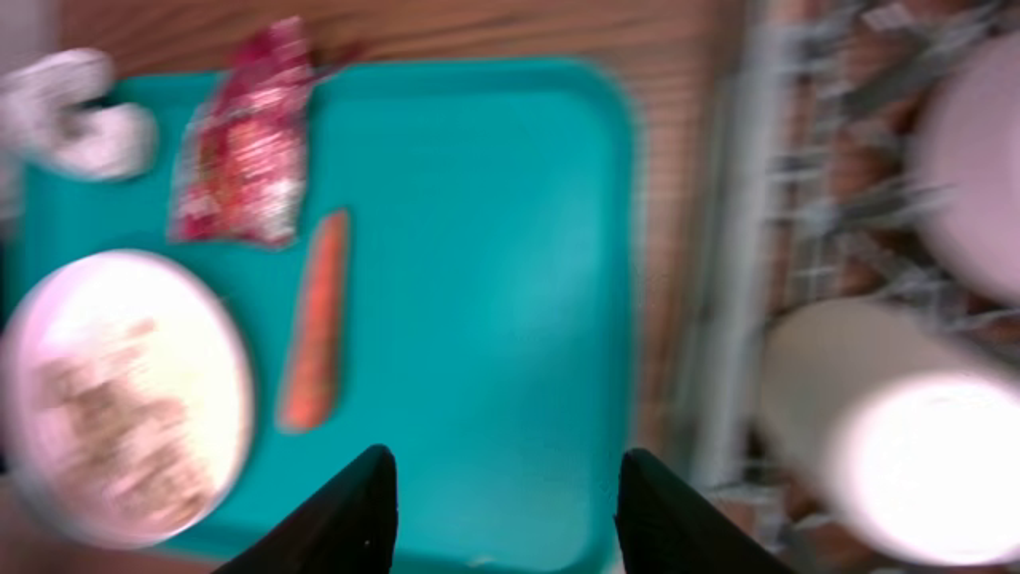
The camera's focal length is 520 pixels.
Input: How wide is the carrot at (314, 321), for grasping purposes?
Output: 25 millimeters
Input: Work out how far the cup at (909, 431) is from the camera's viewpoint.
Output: 143 millimeters
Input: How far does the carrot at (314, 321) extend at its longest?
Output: 131 millimeters
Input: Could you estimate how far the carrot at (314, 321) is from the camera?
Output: 299 millimeters
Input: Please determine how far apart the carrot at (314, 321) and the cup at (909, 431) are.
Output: 273 millimeters
